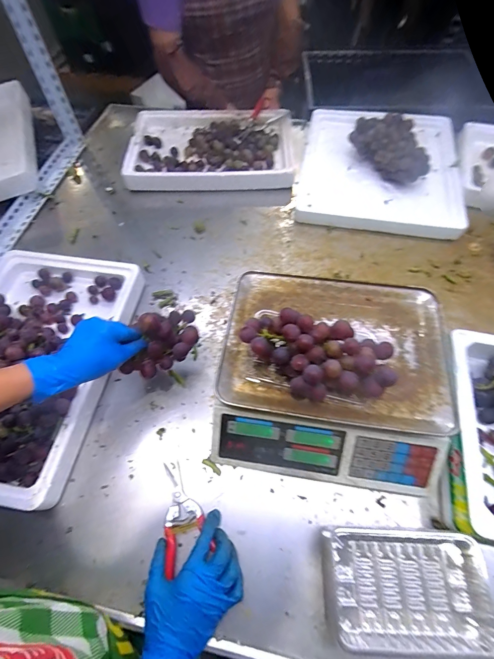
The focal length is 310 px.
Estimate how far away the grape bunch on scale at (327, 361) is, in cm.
42.8
